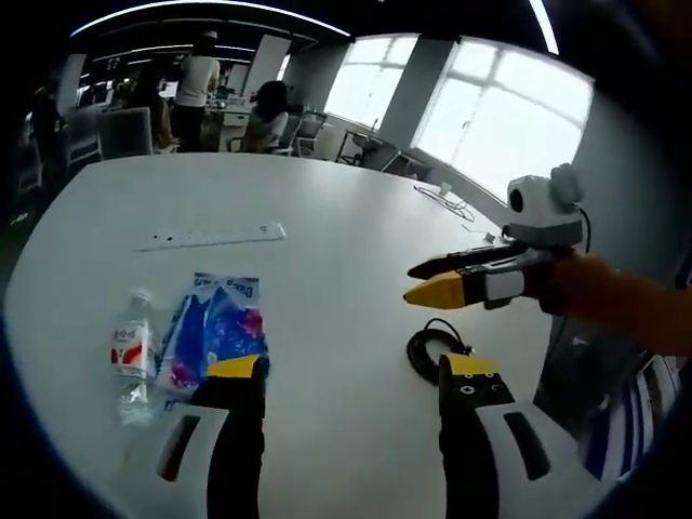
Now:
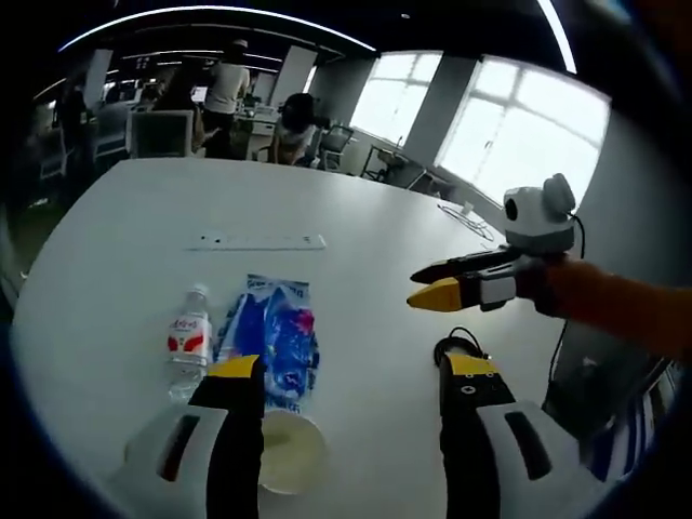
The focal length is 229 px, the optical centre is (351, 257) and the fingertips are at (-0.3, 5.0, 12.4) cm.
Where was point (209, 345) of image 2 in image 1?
[148, 355]
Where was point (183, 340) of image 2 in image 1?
[122, 351]
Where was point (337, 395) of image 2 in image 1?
[294, 399]
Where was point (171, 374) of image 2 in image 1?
[117, 387]
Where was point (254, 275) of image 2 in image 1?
[201, 273]
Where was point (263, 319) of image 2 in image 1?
[203, 324]
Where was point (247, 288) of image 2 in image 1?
[192, 288]
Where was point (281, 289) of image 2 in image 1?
[223, 288]
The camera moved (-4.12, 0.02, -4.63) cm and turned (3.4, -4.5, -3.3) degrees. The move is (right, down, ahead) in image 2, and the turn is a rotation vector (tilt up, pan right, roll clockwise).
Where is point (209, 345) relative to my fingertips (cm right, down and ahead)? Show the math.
Same point in image 1: (148, 355)
Lens distortion: too large to triangulate
Depth ≈ 19.8 cm
Right of the camera ≈ -15.3 cm
Down from the camera ≈ 9.4 cm
Offset = (right, down, depth) − fingertips = (-15.3, 9.4, 19.8) − (-0.3, 5.0, 12.4) = (-15.0, 4.4, 7.4) cm
Is that point where the fingertips would close? no
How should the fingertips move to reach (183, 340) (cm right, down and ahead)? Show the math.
Same point in image 1: (122, 351)
Lens distortion: too large to triangulate
Depth ≈ 17.6 cm
Right of the camera ≈ -17.3 cm
Down from the camera ≈ 8.4 cm
Offset = (right, down, depth) − fingertips = (-17.3, 8.4, 17.6) − (-0.3, 5.0, 12.4) = (-17.0, 3.4, 5.2) cm
Is that point where the fingertips would close? no
